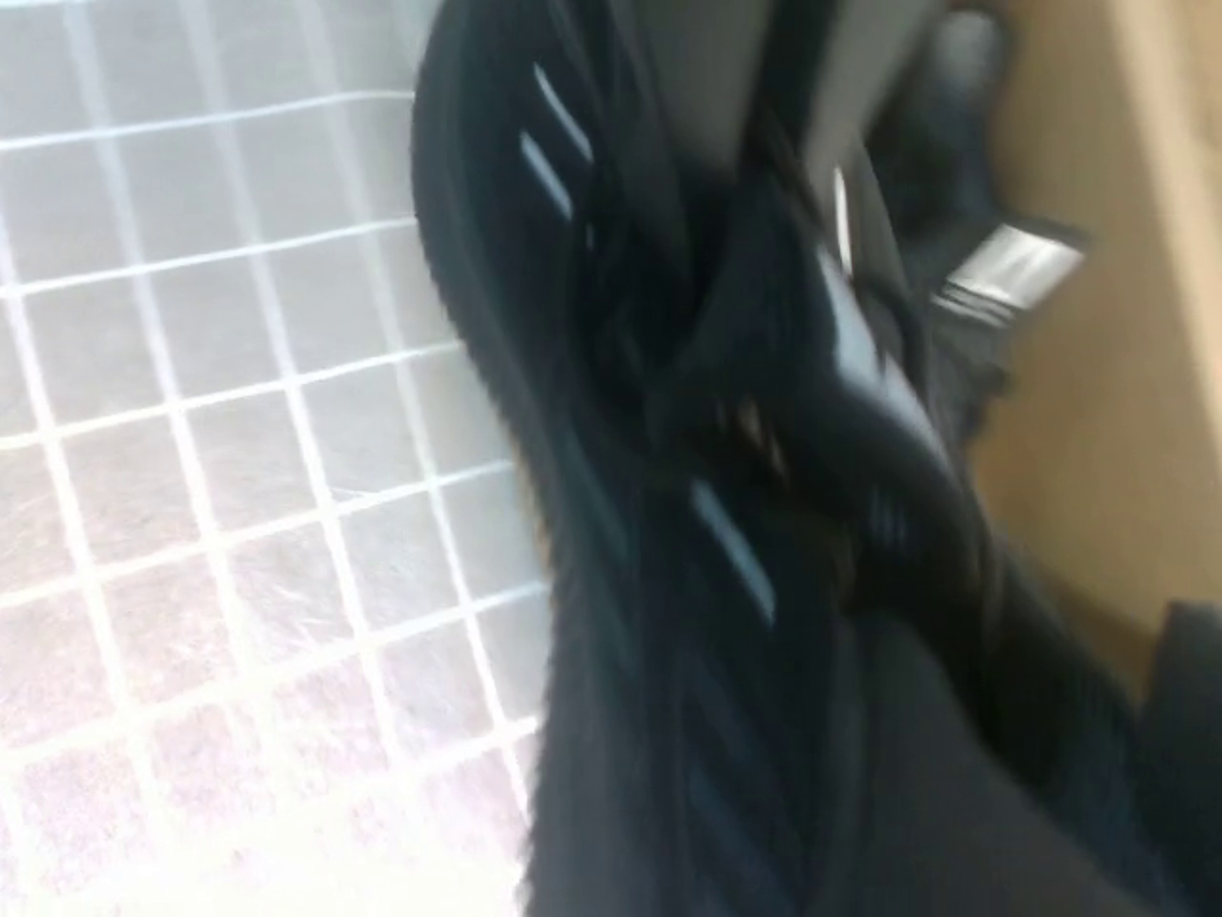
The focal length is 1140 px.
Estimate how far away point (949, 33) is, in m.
0.418
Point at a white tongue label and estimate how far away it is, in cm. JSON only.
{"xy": [1016, 266], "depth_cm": 39.0}
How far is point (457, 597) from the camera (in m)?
0.421
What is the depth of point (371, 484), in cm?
41.5
